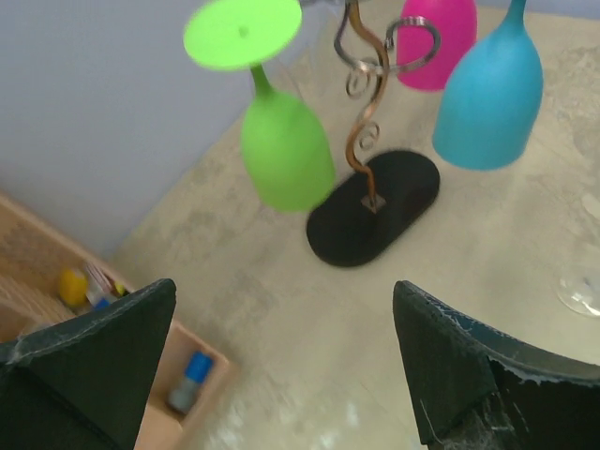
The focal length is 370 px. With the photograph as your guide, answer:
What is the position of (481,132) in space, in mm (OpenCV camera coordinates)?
(146, -79, 300)

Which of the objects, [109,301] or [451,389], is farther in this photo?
[109,301]

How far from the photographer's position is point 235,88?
0.686 m

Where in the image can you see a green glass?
[284, 150]

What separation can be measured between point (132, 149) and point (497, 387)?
23.93 inches

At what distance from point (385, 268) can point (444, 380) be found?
39.6 cm

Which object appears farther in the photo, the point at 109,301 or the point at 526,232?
the point at 109,301

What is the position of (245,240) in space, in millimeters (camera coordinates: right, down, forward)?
(-91, 19, 556)

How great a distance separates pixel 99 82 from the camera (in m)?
0.493

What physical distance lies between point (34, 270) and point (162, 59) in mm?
360

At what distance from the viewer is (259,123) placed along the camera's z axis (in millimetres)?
282

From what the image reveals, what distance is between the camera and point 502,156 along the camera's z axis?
0.315 meters

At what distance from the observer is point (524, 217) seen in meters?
0.481

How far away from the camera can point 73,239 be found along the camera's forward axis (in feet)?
1.801

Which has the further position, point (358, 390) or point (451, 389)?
point (358, 390)

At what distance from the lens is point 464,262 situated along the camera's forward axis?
0.467 meters

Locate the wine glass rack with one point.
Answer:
[372,201]

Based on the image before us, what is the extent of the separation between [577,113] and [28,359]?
0.700 metres

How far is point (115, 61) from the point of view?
0.499 metres
